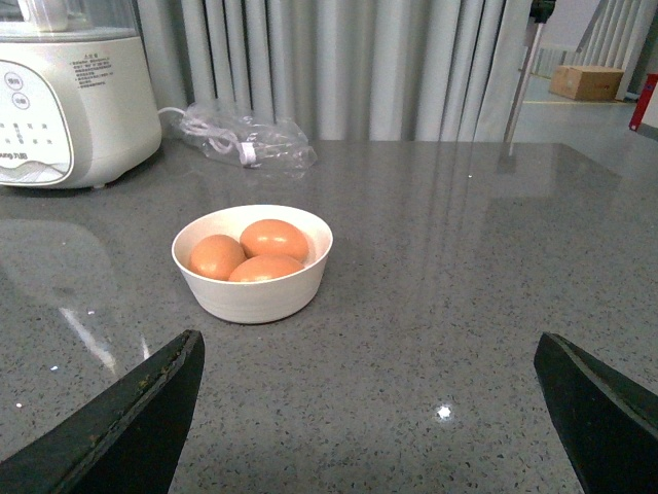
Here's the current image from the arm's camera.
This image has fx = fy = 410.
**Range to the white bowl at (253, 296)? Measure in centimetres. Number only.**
26.9

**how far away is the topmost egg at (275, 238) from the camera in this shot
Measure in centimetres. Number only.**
33.1

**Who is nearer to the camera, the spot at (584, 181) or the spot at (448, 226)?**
spot at (448, 226)

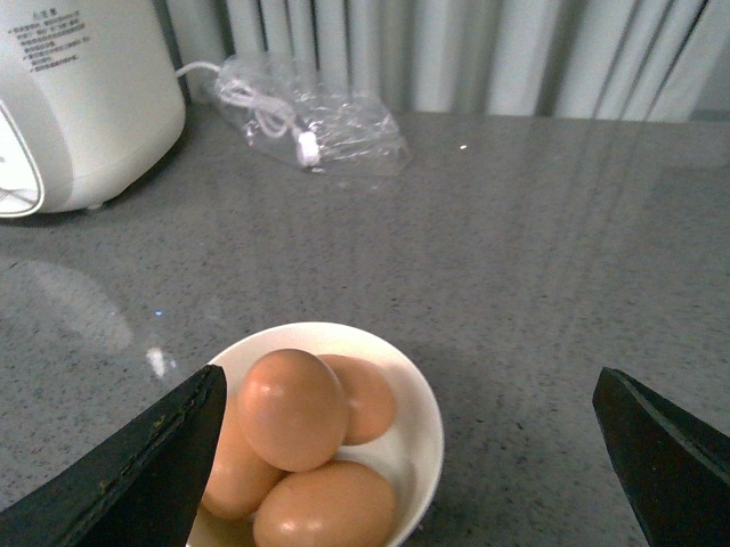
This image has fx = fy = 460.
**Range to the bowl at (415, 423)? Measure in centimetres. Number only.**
20.8

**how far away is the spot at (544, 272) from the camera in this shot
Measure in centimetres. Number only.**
33.1

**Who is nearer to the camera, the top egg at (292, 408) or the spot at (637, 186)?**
top egg at (292, 408)

